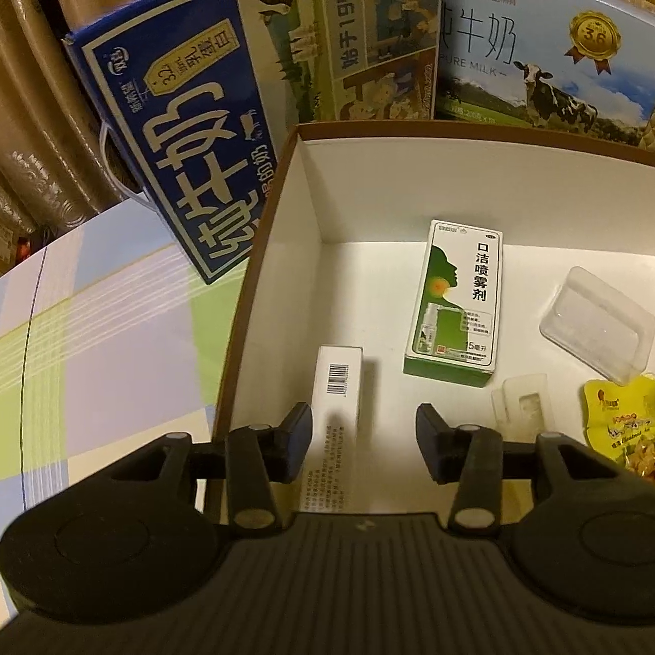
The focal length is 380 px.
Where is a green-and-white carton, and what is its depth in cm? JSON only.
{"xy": [456, 312], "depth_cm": 23.5}
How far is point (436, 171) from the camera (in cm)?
23.5
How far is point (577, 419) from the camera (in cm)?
22.4
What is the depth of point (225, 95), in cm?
18.9
